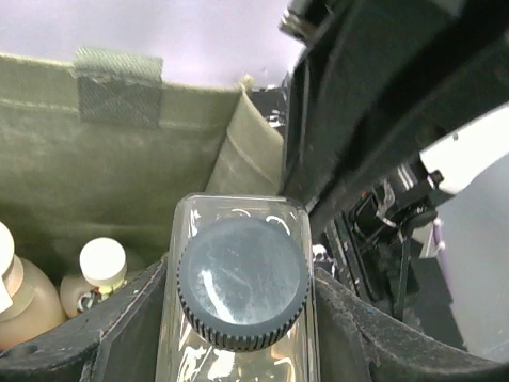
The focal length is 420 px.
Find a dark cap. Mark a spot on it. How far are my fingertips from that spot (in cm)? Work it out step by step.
Where the fingertips would meet: pixel (240, 275), depth ≈ 14.9 cm
Dark cap: pixel (242, 283), depth ≈ 10.8 cm
Forward = object depth - fingertip depth = 10.8 - 14.9 = -4.1 cm
Right of the fingertips ≈ 0.1 cm
Down from the fingertips ≈ -0.3 cm
Straight-line distance = √(forward² + right² + down²) = √((-4.1)² + 0.1² + (-0.3)²) = 4.1 cm
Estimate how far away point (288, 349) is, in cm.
11.6
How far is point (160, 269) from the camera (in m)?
0.14
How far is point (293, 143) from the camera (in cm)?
18.0
